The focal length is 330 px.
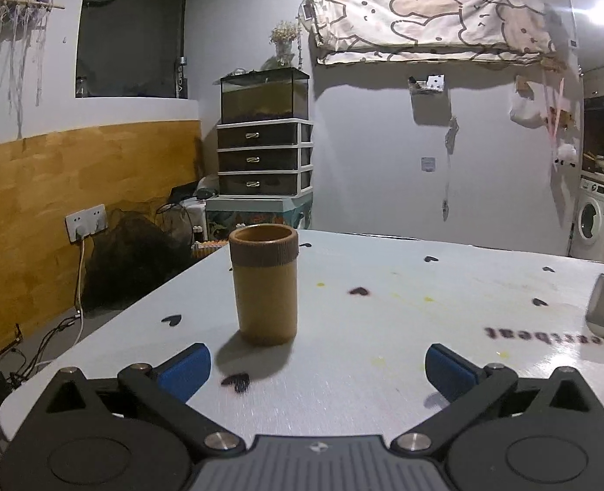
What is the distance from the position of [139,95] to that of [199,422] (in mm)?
1395

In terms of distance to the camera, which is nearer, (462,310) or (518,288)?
(462,310)

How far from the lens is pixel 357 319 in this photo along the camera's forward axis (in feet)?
1.285

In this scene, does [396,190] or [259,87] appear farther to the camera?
[396,190]

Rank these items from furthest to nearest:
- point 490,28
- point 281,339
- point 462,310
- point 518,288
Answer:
point 490,28
point 518,288
point 462,310
point 281,339

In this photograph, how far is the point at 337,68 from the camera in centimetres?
115.1

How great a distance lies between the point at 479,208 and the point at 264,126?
33.99 inches

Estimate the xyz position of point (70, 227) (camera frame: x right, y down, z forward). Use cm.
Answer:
(-71.8, -6.9, 82.8)

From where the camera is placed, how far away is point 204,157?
145.8 cm

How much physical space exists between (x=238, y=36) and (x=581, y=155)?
60.08 inches

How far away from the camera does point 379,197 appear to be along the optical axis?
1.262 metres

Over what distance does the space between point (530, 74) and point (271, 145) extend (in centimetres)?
103.1

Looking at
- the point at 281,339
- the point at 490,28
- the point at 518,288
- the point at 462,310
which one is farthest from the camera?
the point at 490,28

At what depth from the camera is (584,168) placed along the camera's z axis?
2.231 metres

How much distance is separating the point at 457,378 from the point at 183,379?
10.4 centimetres

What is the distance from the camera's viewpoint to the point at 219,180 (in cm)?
127.6

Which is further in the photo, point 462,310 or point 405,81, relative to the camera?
point 405,81

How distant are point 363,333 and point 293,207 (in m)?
0.834

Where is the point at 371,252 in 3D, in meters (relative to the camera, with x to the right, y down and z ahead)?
(0.131, 0.013, 0.608)

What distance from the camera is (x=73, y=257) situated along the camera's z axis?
84.1 centimetres

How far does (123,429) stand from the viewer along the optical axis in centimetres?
5.7

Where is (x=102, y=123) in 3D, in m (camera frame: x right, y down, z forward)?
(-0.687, -0.431, 0.914)

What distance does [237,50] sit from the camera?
124.2cm
